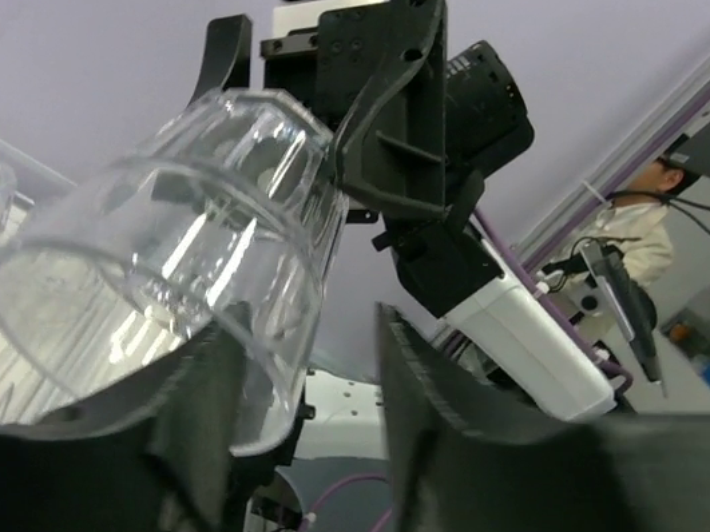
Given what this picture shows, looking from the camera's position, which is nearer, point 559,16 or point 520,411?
point 520,411

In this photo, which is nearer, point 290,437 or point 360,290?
point 290,437

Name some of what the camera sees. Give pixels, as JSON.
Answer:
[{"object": "clear cup", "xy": [169, 268]}]

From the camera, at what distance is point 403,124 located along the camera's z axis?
0.219 m

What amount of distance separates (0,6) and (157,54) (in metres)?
0.169

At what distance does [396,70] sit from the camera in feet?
0.681

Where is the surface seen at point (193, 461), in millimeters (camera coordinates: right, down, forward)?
(-30, 36, 95)

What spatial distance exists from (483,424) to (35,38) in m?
0.676

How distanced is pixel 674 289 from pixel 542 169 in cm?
259.5

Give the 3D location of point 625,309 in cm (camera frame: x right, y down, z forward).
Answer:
(33.1, 5.3, 64.9)

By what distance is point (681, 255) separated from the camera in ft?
8.891

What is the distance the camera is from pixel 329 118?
21.6cm

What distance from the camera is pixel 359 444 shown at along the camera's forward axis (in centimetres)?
43.4

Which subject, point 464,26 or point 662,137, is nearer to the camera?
point 464,26

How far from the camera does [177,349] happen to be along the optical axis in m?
0.110

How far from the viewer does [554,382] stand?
15.50 inches

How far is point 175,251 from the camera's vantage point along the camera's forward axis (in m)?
0.122

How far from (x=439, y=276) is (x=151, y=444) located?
0.926 ft
